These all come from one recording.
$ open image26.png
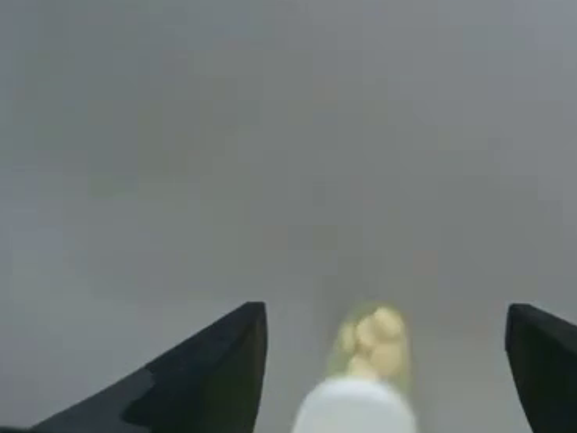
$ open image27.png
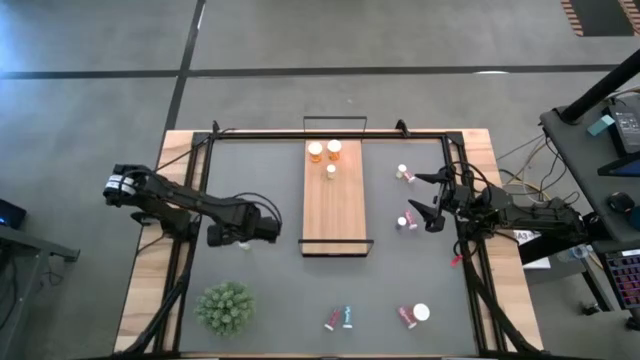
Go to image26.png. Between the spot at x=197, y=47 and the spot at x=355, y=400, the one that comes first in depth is the spot at x=355, y=400.
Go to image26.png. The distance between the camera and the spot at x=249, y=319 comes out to 0.096 metres.
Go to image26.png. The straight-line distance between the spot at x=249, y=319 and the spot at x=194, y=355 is 0.017 metres.
